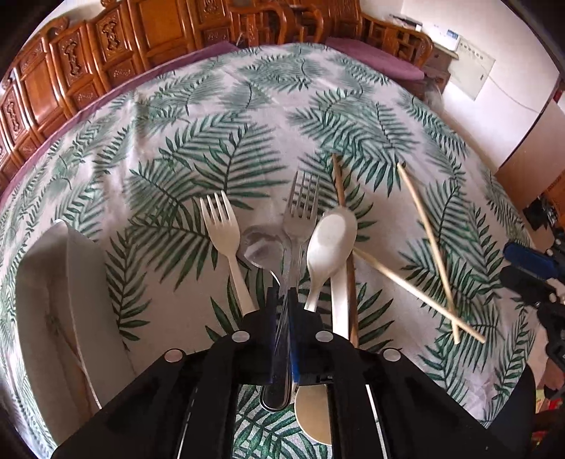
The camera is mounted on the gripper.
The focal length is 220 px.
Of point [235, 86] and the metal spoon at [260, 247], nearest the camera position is the metal spoon at [260, 247].
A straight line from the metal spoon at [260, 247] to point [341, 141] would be 15.5cm long.
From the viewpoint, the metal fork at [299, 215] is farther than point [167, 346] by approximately 4.7cm.
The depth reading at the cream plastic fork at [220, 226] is 17.0cm.
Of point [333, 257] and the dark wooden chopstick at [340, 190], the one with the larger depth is the dark wooden chopstick at [340, 190].
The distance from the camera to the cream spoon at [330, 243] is 14.1cm.
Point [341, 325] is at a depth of 12.7cm.
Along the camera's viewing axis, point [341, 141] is 22.1cm out.
